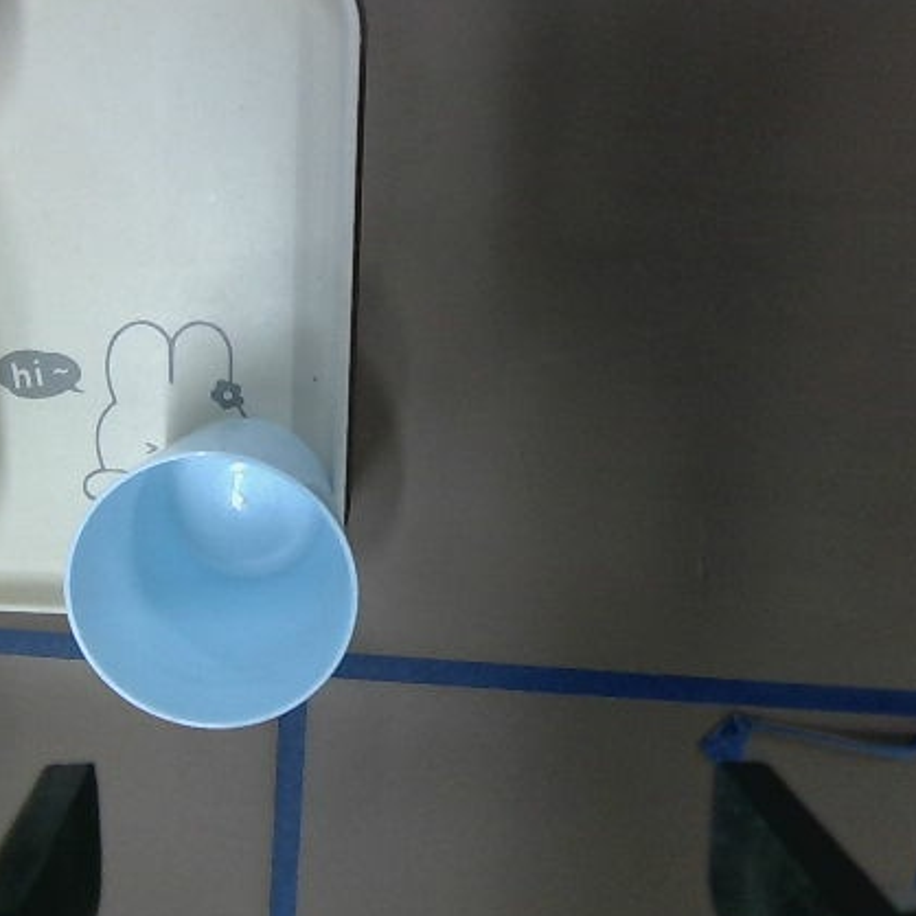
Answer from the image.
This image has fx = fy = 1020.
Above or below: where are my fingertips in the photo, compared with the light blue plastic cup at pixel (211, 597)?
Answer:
below
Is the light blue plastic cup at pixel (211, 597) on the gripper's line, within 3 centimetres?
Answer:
no
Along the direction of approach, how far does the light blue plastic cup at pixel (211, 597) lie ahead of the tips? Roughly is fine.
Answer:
0.17 metres
